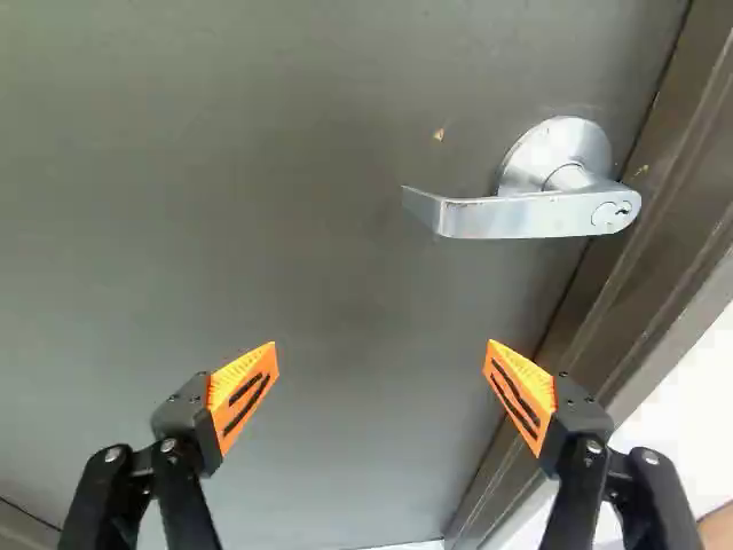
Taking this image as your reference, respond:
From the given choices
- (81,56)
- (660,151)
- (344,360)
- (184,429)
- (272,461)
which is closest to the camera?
(184,429)

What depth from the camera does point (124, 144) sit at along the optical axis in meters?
0.174

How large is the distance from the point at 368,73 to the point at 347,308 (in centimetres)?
18.0

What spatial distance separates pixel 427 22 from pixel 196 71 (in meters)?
0.138

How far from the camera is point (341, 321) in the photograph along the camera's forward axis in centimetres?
27.0

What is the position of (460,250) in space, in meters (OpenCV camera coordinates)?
(0.073, -0.032, 0.237)

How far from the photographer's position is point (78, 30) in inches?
5.55

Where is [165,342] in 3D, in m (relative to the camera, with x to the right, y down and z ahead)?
(-0.208, 0.055, 0.269)

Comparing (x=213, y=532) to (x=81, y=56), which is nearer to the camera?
(x=213, y=532)

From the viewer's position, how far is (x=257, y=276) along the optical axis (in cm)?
23.5

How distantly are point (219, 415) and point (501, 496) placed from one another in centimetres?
50.4

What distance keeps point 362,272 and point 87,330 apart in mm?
268

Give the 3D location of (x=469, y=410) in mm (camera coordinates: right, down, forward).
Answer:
(128, 171, 377)

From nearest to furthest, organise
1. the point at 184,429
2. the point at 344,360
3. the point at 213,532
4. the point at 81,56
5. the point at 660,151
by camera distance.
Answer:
the point at 213,532 → the point at 184,429 → the point at 81,56 → the point at 660,151 → the point at 344,360

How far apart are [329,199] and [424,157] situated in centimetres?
7.5

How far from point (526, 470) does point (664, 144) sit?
392mm

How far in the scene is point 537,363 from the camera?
31.9cm

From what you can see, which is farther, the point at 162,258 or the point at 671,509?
the point at 162,258

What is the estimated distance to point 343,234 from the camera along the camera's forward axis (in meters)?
0.221

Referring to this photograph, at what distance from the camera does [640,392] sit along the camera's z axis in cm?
23.8

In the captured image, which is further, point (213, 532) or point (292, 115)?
point (292, 115)

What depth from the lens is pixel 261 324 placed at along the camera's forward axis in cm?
26.4

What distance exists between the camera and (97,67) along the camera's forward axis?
0.496 ft
